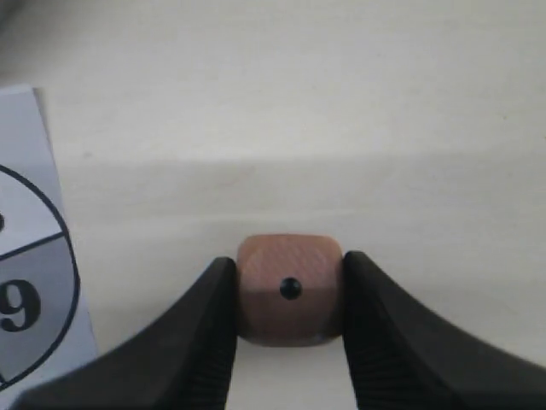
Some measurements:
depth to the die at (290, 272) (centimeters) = 11.0
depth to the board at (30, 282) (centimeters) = 18.3
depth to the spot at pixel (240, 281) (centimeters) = 11.1
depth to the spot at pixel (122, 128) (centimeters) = 18.6
